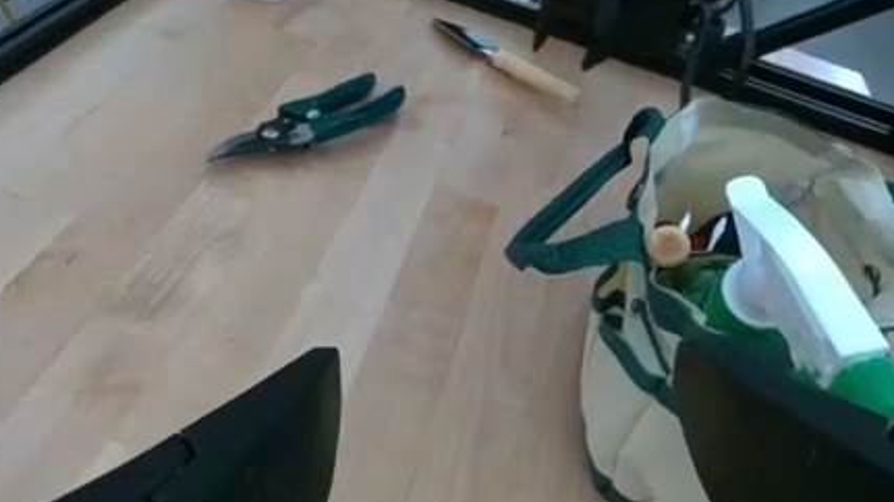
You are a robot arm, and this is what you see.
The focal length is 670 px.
The shears at (305, 119) lie at roughly 48.7 cm from the camera.
Ignoring sideways offset, the green spray bottle at (807, 293) is ahead of the fingertips along the gripper's axis by 7.8 cm.
To center on the green spray bottle at (807, 293), the arm must translate right.
To grasp the shears at (305, 119), the jaws have to slide left.
